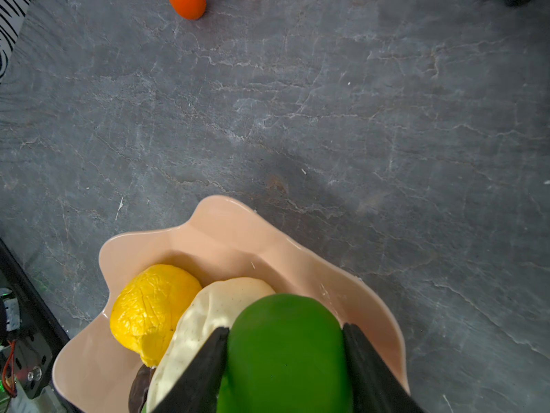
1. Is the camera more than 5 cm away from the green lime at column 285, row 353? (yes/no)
yes
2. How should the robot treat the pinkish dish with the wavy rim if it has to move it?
Keep it level so nothing spills
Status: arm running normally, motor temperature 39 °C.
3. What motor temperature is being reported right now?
39 °C
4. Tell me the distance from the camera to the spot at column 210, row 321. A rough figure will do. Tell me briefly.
13 cm from the camera.
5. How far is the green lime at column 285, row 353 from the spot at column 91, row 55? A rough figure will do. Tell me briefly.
~38 cm
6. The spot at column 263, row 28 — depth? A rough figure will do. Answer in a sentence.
That's 21 cm.
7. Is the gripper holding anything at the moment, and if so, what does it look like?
Yes, it has a smooth, rounded green object between its fingers.
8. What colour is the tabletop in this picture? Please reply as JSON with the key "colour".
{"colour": "grey"}
